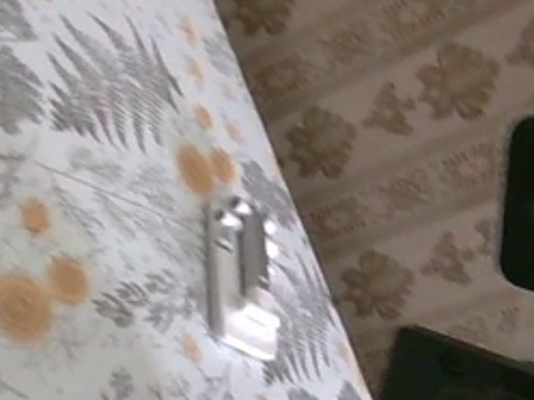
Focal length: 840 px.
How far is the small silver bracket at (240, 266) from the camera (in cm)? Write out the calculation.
Physical size: about 11.2 cm
Endpoints: (236, 196), (246, 353)
Size in the image = sqrt((246 - 236)^2 + (353 - 196)^2) = 157 px
Depth = focal length * physical size / size in the image = 840 * 11.2 / 157 = 59.9 cm
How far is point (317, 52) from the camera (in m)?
0.754
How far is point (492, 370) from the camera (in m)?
0.192
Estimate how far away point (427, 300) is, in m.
0.755
